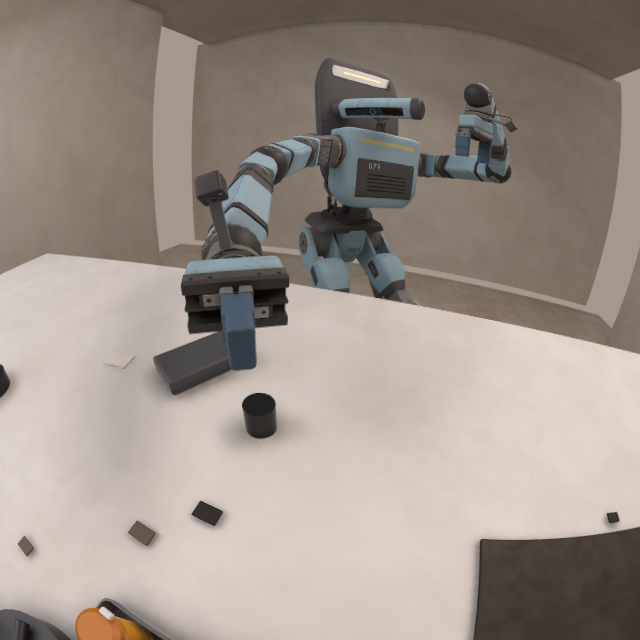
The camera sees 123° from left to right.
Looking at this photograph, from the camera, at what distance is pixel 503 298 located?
114.25 inches

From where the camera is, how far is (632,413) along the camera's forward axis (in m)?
0.37

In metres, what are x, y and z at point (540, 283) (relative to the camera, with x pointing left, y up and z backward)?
(-2.880, 0.477, -3.133)

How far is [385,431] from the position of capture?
0.39m

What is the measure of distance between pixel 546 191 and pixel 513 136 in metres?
0.77

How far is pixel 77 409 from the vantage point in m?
0.36

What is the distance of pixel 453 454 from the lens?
0.35 m

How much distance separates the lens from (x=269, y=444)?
36.3 cm

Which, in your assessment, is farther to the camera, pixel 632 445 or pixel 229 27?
pixel 229 27

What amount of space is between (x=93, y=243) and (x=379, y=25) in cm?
403.0

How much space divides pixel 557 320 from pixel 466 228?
5.009ft

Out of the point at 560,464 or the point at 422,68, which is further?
the point at 422,68

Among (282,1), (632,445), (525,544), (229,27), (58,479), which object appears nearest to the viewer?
(525,544)

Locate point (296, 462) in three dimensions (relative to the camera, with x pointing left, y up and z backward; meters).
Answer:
(0.029, -0.177, -0.341)

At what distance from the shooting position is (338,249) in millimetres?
1313

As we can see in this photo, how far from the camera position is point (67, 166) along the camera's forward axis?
166.7 cm

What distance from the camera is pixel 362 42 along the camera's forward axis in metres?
2.46

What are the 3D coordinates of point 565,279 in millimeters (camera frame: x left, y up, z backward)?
(-3245, 535, -2977)

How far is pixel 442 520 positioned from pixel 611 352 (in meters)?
0.81

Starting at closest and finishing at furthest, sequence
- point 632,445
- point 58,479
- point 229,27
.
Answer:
point 58,479 → point 632,445 → point 229,27

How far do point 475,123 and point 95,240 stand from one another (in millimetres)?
3044

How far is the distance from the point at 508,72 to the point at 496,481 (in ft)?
13.44

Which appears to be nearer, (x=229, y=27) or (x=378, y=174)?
(x=378, y=174)
